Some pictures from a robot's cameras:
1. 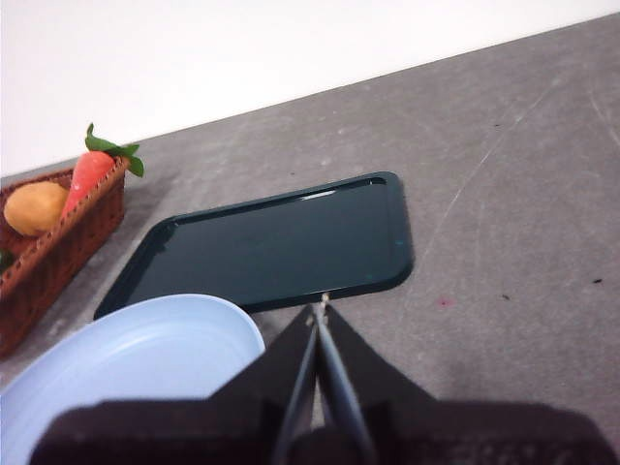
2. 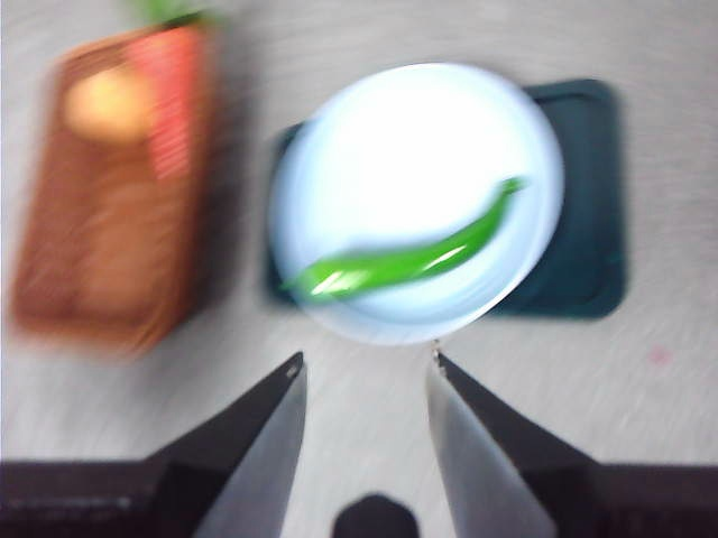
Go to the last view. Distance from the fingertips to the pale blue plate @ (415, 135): 11 in.
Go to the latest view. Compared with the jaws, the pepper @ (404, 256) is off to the right.
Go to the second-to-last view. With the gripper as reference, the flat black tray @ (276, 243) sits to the left.
